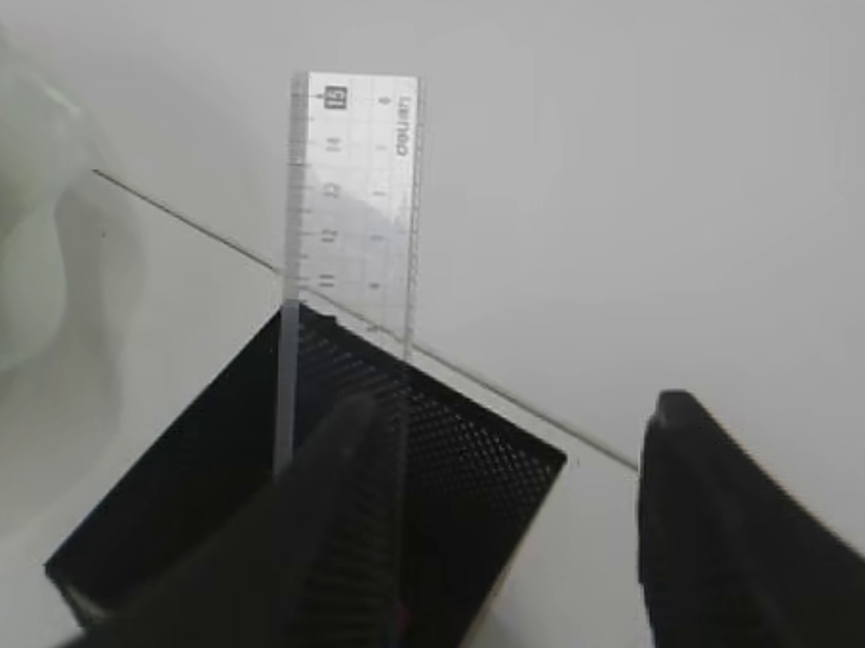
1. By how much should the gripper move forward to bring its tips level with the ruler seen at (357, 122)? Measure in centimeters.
9.3 cm.
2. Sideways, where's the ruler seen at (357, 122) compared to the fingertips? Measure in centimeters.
3.1 cm left.
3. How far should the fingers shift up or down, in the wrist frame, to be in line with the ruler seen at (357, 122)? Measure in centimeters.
1.0 cm up.
